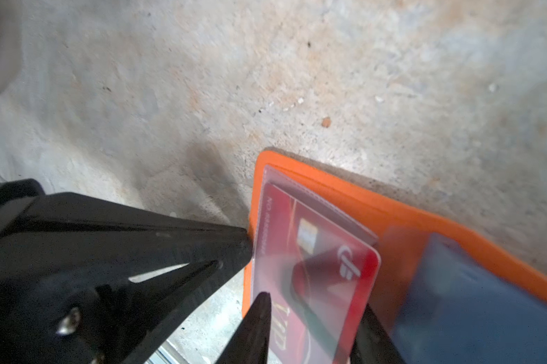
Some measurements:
In which direction and by how much should the end effector translate sideways to align with the red credit card located at 315,265 in m? Answer in a sentence.
The left-right offset of the red credit card located at 315,265 with respect to the end effector is 0.005 m right.
Teleop check: in the wrist view, should I jog up or down to line up with the red credit card located at 315,265, and how far in m? Answer in a sentence.
Aligning the fingers with the red credit card located at 315,265, as seen in the wrist camera, takes a vertical move of 0.020 m up.
